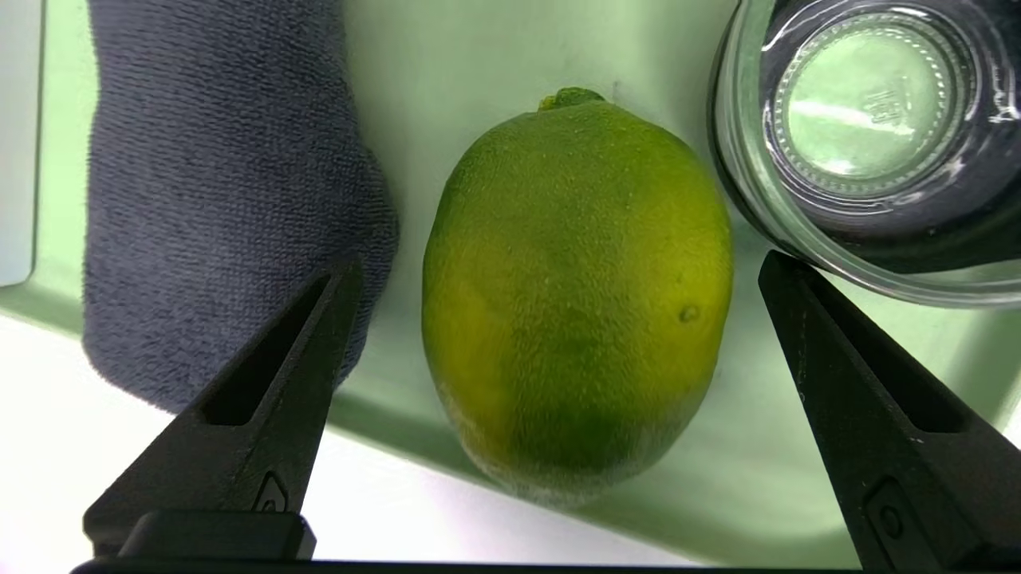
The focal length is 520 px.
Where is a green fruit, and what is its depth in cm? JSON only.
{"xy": [579, 273], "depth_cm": 8.6}
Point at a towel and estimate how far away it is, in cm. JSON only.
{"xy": [239, 196], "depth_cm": 11.0}
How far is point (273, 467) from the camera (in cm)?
8.1
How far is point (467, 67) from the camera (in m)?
0.148
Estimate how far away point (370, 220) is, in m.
0.130
